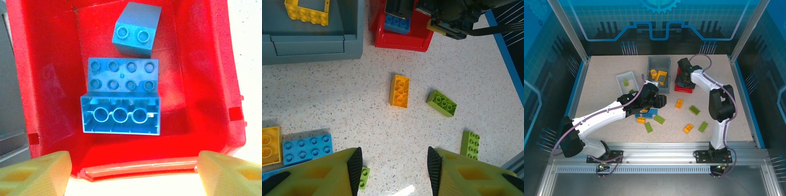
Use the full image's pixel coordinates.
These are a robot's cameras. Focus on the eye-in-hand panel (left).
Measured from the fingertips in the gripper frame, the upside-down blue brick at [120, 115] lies 1.1 cm left, 0.2 cm up and 4.5 cm forward.
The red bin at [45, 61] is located 8.4 cm from the end effector's fingertips.
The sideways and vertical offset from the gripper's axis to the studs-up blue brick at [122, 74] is 0.9 cm left and 3.1 cm up.
